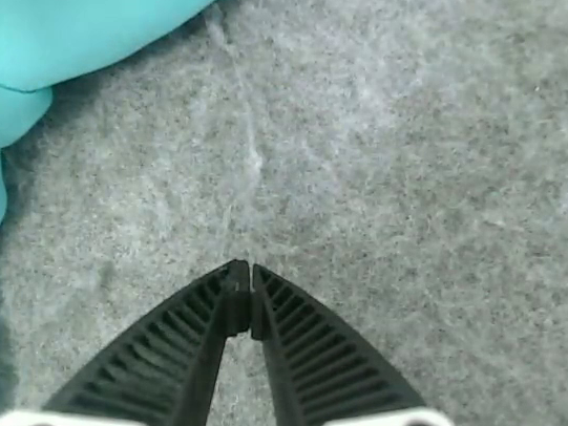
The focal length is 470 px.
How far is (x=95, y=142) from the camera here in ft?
0.47

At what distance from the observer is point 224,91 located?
0.14m

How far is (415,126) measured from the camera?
0.14m

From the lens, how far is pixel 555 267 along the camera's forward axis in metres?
0.14

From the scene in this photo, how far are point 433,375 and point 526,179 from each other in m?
0.06

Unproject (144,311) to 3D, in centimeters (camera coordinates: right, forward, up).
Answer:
(-4.1, 13.9, -2.9)

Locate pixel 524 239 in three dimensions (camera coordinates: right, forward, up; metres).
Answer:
(0.069, 0.137, -0.008)

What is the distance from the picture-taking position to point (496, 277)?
0.14 m

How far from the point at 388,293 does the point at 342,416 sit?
0.06m

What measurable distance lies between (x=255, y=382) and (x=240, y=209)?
5.0 centimetres

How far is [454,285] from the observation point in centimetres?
13.6

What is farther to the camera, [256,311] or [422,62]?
[422,62]

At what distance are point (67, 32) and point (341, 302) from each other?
0.10m

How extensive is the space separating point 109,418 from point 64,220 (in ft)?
0.28

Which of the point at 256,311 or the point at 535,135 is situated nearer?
the point at 256,311

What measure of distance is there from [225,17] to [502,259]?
10.9 centimetres

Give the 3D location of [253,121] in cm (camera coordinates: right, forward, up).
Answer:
(-0.9, 14.2, 2.8)

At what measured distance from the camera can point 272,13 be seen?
144mm

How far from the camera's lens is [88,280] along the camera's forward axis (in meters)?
0.14

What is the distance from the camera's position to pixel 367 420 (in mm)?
72
